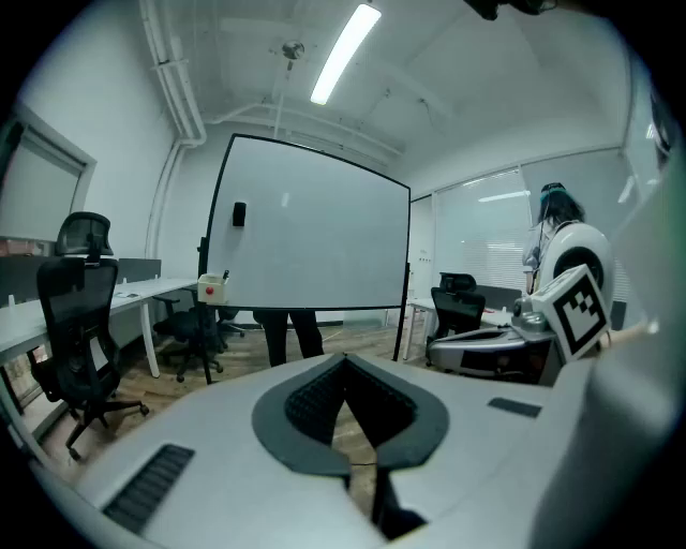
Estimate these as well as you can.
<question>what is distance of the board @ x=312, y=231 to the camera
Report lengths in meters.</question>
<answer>0.81 m</answer>
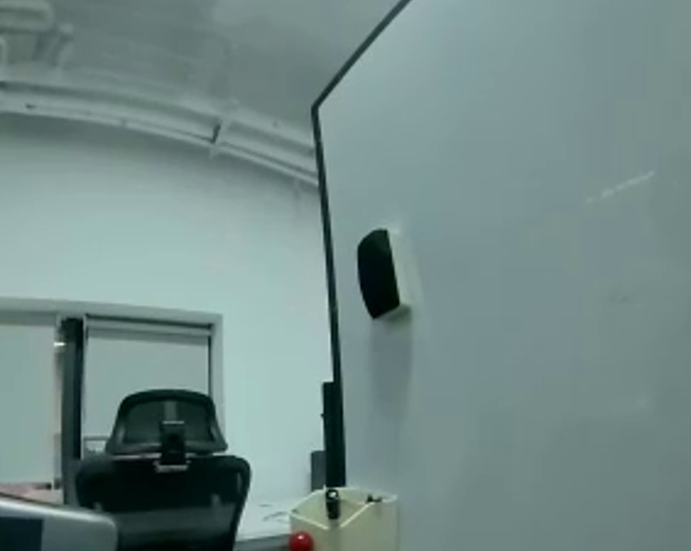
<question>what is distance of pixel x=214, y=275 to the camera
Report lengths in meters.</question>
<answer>2.13 m</answer>
